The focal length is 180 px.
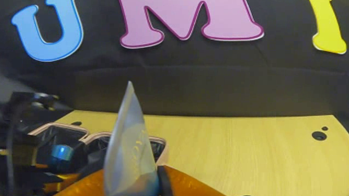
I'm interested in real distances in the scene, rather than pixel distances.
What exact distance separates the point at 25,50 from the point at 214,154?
2.358 feet

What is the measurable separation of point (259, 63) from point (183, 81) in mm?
227

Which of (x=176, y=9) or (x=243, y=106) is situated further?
(x=243, y=106)

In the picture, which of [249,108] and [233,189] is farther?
[249,108]

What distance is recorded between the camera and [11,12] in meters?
0.331

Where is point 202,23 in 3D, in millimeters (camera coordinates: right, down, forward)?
(80, -208, 399)

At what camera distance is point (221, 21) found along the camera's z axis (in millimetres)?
387

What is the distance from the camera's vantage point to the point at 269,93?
0.471 m

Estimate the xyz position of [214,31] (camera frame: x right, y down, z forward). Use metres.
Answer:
(0.106, -0.186, 0.403)

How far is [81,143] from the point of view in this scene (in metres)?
0.380

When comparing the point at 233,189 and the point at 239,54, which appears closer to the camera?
the point at 233,189

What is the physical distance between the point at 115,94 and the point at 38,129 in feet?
0.977

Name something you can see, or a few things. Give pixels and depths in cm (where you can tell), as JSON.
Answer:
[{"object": "wooden table", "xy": [250, 158], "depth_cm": 37.5}, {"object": "blue bottle cap", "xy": [61, 152]}]

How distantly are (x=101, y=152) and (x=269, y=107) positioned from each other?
1.726 feet

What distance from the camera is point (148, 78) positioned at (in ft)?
1.713

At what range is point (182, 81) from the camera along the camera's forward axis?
1.660 ft

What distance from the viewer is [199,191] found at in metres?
0.094

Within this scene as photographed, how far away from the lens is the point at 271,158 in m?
0.356
